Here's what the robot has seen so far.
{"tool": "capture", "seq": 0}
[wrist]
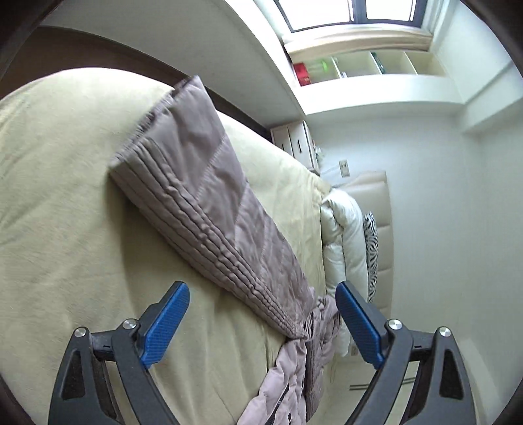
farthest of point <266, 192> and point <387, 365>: Point <266, 192>.
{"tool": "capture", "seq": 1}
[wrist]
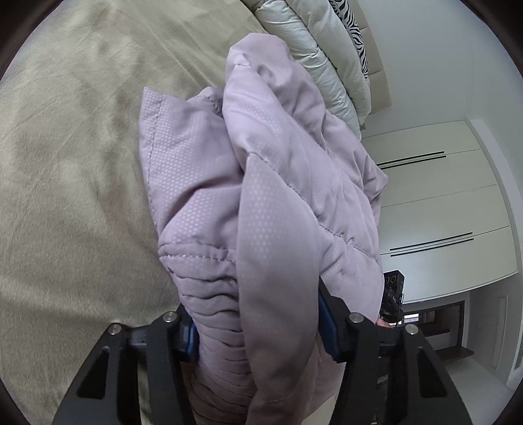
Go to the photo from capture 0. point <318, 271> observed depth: 30 in.
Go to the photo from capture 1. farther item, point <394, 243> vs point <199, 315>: Point <394, 243>.
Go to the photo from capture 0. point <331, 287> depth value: 39 in.
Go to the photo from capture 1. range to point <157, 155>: 3 in.
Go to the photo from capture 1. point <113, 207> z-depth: 3 in.
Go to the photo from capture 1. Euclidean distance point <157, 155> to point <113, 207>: 1 in.
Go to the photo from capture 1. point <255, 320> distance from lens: 3 in.
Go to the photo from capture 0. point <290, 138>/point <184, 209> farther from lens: Point <290, 138>.
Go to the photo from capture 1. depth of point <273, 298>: 3 in.
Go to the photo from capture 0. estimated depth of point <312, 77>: 62 in.
